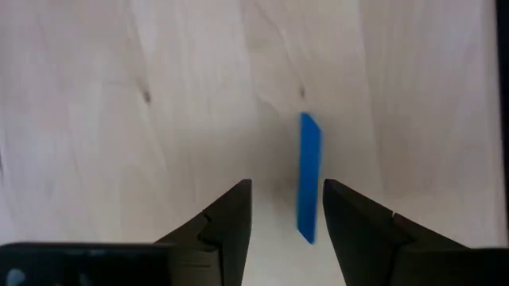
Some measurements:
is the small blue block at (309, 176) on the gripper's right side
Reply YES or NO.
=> YES.
